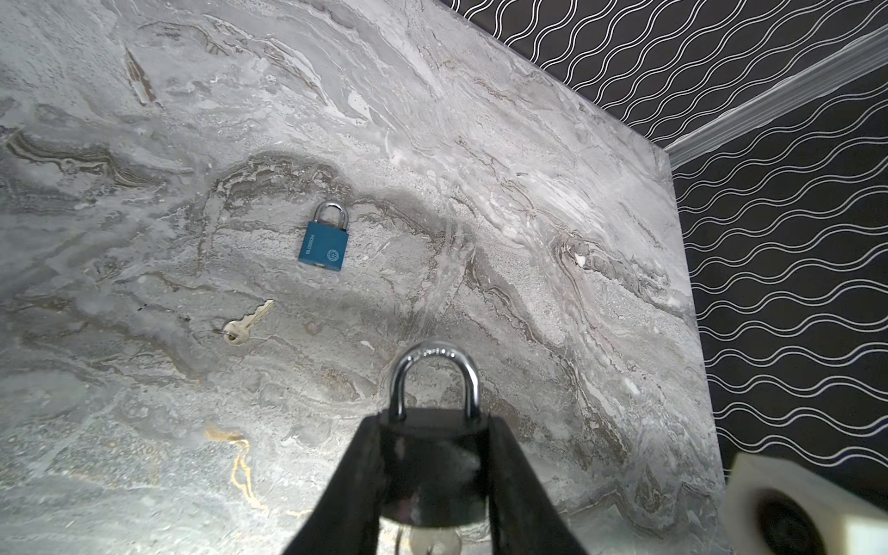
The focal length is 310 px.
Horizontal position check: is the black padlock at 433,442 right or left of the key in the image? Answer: right
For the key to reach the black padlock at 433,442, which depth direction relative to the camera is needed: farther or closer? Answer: closer
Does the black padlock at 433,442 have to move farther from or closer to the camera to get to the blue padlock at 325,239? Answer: farther
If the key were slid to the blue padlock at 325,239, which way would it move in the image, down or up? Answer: up
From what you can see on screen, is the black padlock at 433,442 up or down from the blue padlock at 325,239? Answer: down
